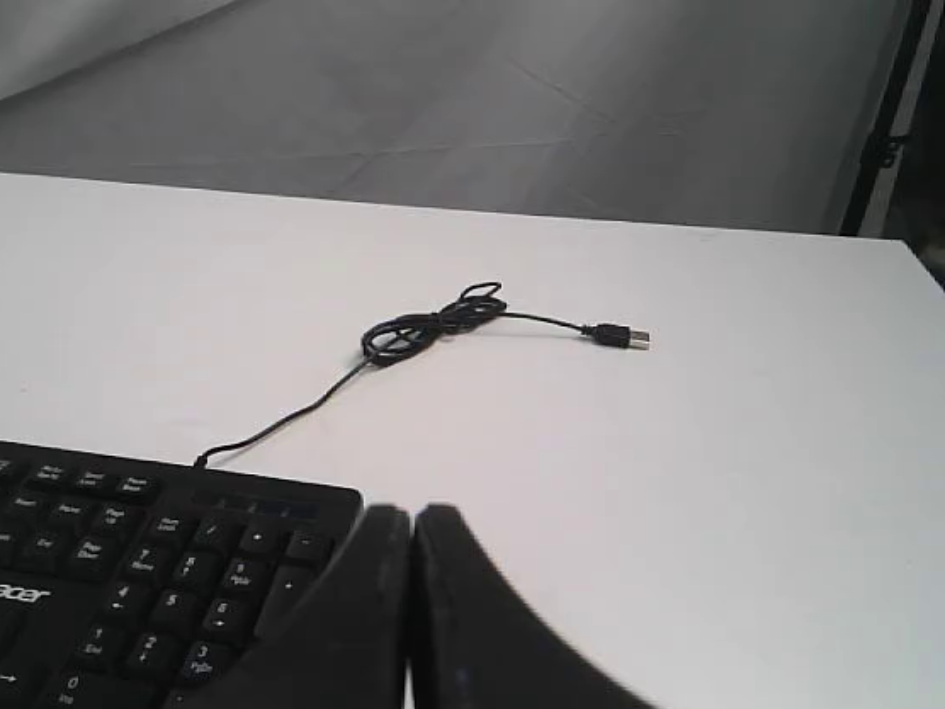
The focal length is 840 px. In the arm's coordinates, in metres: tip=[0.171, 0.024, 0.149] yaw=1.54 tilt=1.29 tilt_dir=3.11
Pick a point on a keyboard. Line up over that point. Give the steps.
Keyboard: pixel (77, 595)
Where the gripper would land: below the picture
Offset right in the picture ≈ -0.116 m
Offset up in the picture ≈ 0.121 m
Picture right, in the arm's axes = (cos(yaw), sin(yaw)) = (cos(1.54), sin(1.54)) = (0.031, 1.000)
Picture up, in the arm's axes = (-sin(yaw), cos(yaw)) = (-1.000, 0.031)
Move = offset right * picture right + offset up * picture up = -0.116 * (0.031, 1.000) + 0.121 * (-1.000, 0.031) = (-0.125, -0.112) m
Goal = tip + move = (0.171, 0.024) + (-0.125, -0.112) = (0.046, -0.088) m
Length of the move = sqrt((-0.125)^2 + (-0.112)^2) = 0.168 m
Lined up to begin with (within 0.02 m)? 0.168 >= 0.02, so no
